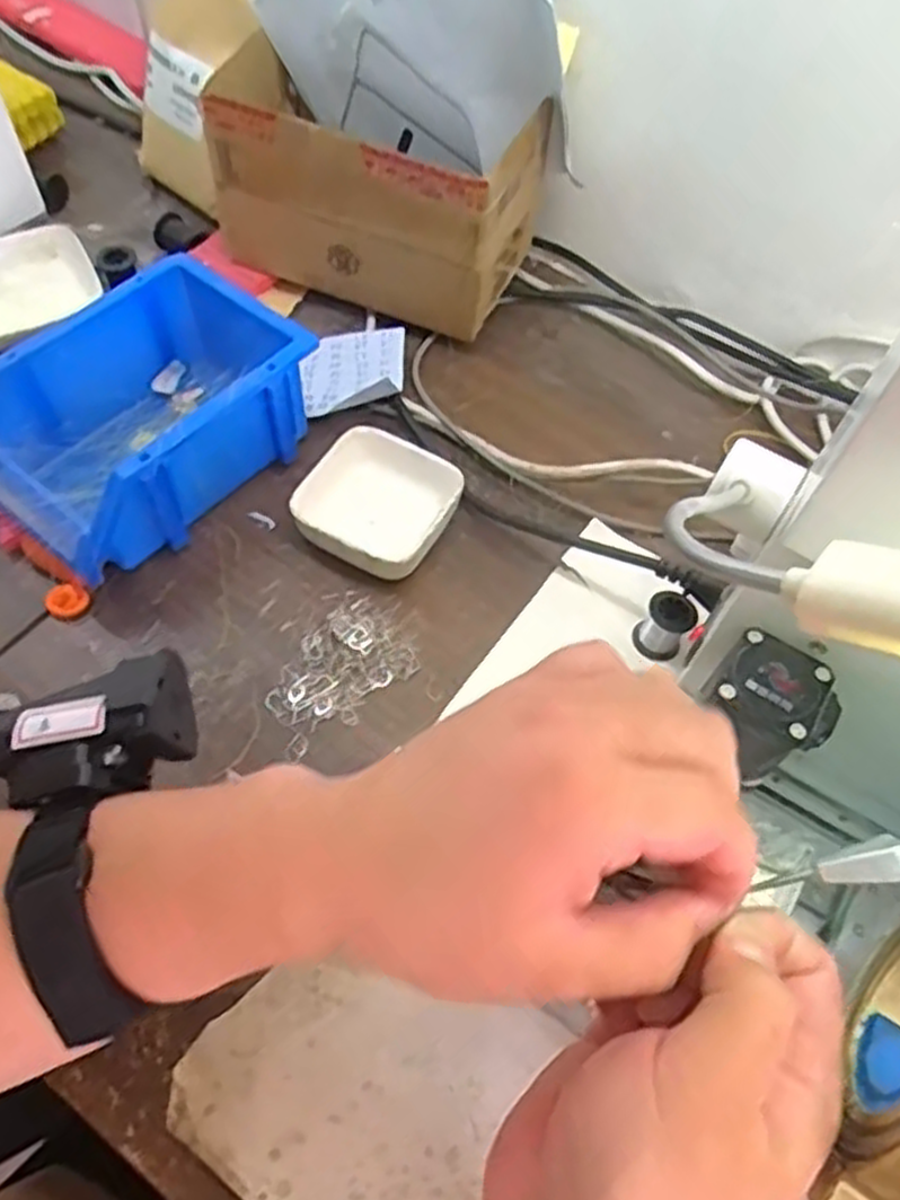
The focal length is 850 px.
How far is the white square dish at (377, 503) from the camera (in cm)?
50.5
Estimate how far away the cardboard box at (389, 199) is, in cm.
58.9
